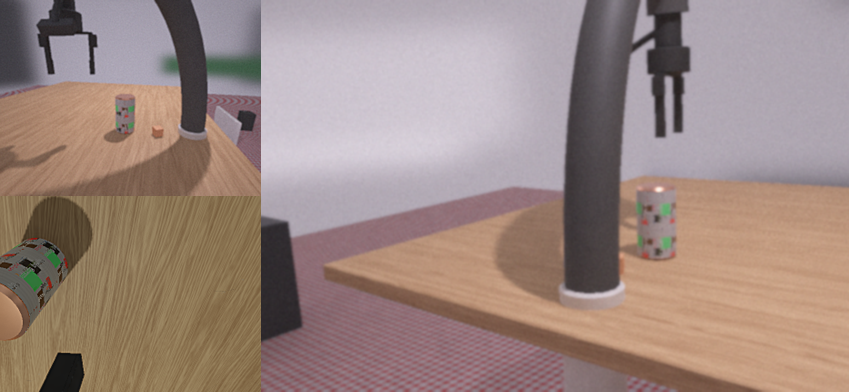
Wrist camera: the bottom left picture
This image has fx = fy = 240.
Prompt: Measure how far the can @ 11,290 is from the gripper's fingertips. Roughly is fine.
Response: 6 inches

